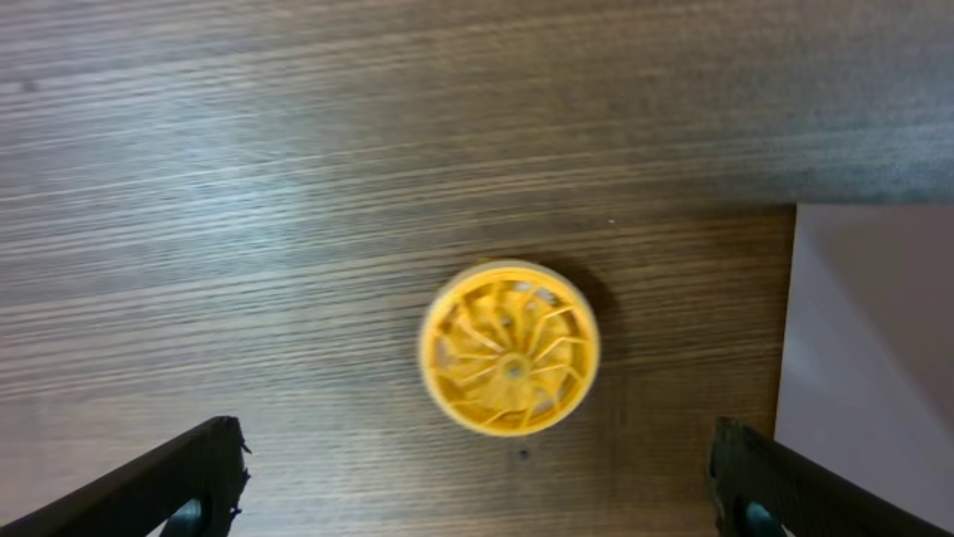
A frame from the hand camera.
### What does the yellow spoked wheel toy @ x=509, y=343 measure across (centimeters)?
5.1 centimeters

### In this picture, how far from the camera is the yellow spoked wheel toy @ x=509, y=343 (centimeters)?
13.8 centimeters

